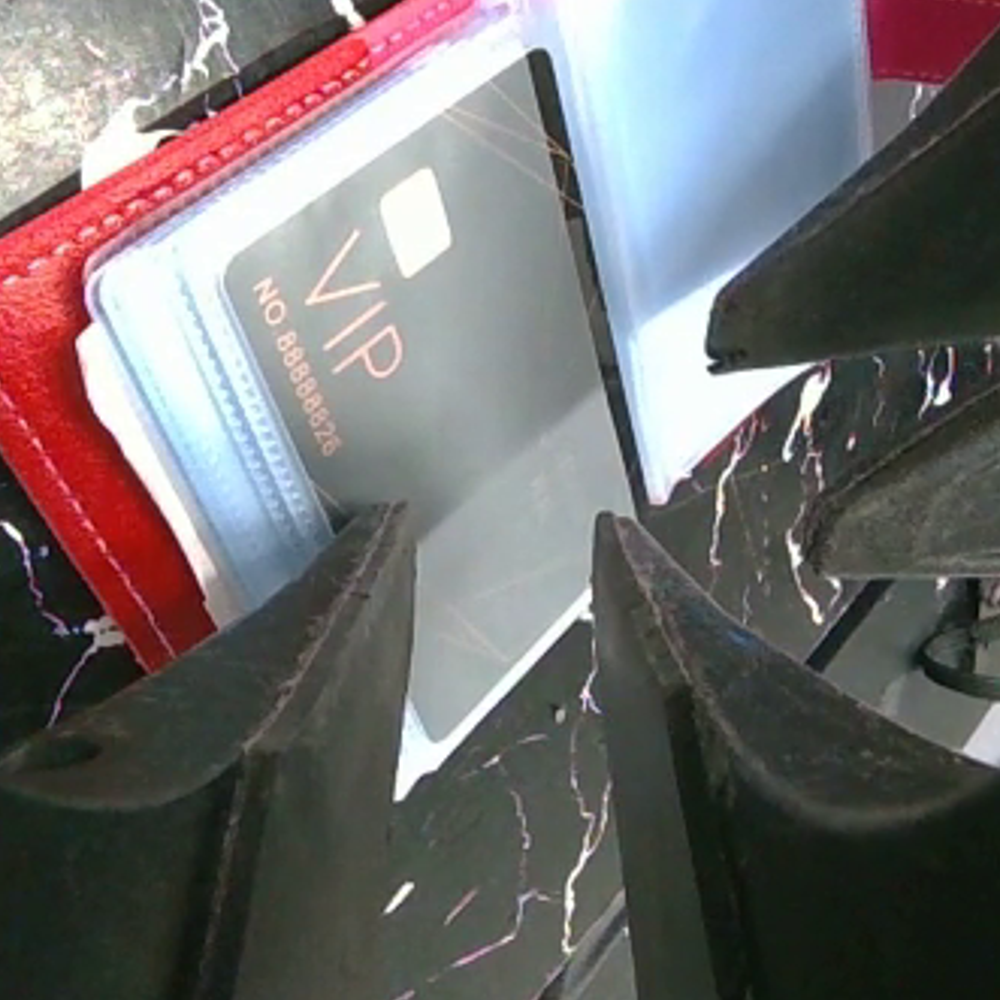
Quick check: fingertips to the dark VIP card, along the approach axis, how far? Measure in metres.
0.020
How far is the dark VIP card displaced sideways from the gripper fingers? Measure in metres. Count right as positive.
-0.011
